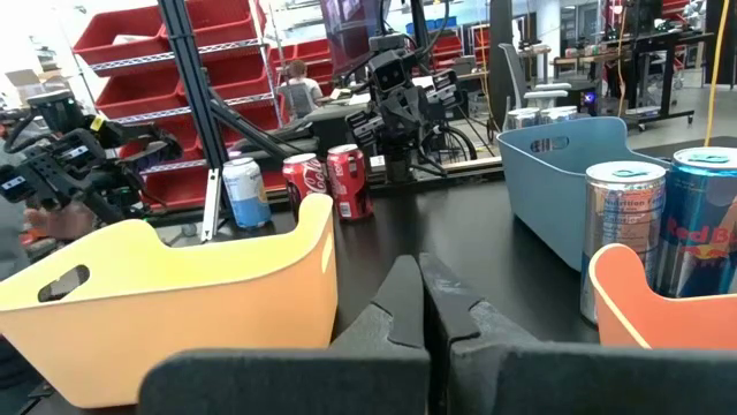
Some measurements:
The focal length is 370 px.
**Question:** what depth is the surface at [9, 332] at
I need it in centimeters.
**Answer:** Looks like 27.0 cm.

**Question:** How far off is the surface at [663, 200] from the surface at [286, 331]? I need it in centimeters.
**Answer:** I'd say 31.1 cm.

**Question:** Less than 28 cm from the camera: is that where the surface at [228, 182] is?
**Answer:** no

